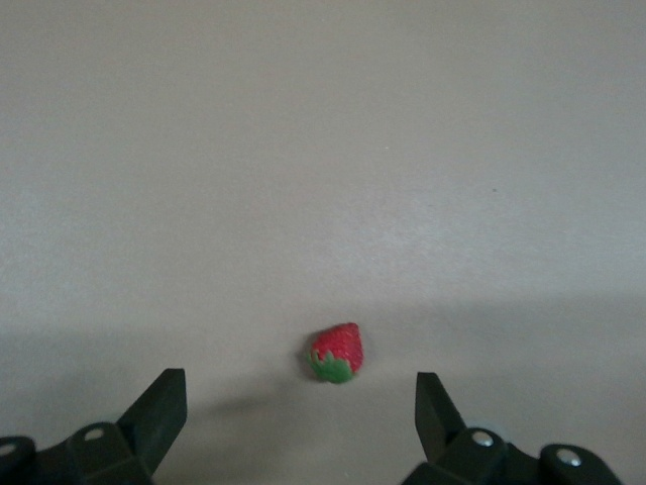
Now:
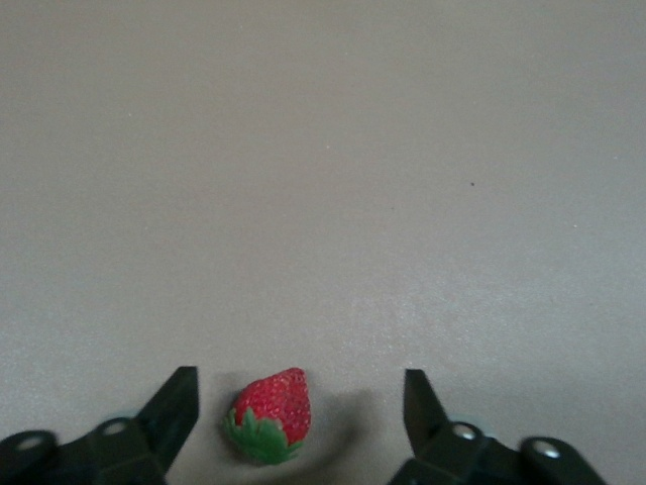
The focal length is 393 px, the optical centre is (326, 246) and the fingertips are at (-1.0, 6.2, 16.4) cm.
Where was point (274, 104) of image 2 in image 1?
[346, 103]
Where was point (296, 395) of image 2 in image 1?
[356, 343]
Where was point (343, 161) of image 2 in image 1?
[397, 161]
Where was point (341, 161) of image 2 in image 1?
[396, 161]
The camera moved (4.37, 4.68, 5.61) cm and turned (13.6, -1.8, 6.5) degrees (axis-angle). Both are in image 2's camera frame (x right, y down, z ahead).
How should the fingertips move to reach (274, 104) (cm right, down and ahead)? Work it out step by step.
Same point in image 1: (346, 103)
Lens distortion: small
Without the rotation = (346, 103) rotated by (-13.6, 1.8, -6.5) degrees = (347, 200)
Disparity in y = 200 - 104 = 96 px
Pixels from centre = 200 - 246 = -46 px
Depth = (focal length * move down - pixels from centre * move ahead) / disparity = (393 * 4.68 - (-46) * 5.61) / 96 = (1839.24 - (-258.06)) / 96 = 2097.3 / 96 = 21.8 cm
Right of the camera = (x - centre x) * depth / focal length = (274 - 326) * 21.8 / 393 = -2.9 cm
Down from the camera = (y - centre y) * depth / focal length = (104 - 246) * 21.8 / 393 = -7.9 cm
Offset = (right, down, depth) - fingertips = (-2.9, -7.9, 21.8) - (-1.0, 6.2, 16.4) = (-1.9, -14.1, 5.4) cm
Between the fingers? no
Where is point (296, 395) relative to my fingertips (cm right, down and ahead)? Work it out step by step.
Same point in image 1: (356, 343)
Lens distortion: small
Without the rotation = (356, 343) rotated by (-13.6, 1.8, -6.5) degrees = (389, 445)
Disparity in x = 389 - 296 = 93 px
Pixels from centre = 389 - 326 = 63 px
Depth = (focal length * move right - pixels from centre * move ahead) / disparity = (393 * 4.37 - 63 * 5.61) / 93 = (1717.41 - 353.43) / 93 = 1363.98 / 93 = 14.7 cm
Right of the camera = (x - centre x) * depth / focal length = (296 - 326) * 14.7 / 393 = -1.1 cm
Down from the camera = (y - centre y) * depth / focal length = (395 - 246) * 14.7 / 393 = 5.6 cm
Offset = (right, down, depth) - fingertips = (-1.1, 5.6, 14.7) - (-1.0, 6.2, 16.4) = (-0.1, -0.6, -1.7) cm
Between the fingers? yes
